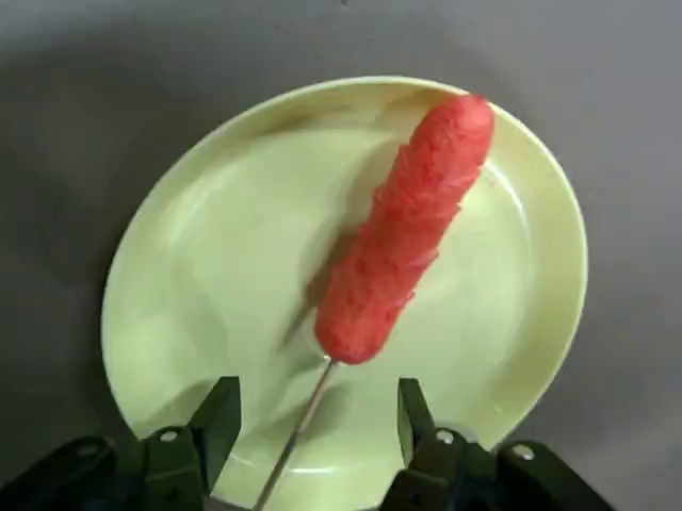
To fit around the sausage, the fingers should spread 23 mm.
Taking its longest dimension, the sausage measures about 91 mm.
Along the camera's viewing axis, the yellow plate is 145 mm out.
The distance between the lens and the sausage is 121 mm.
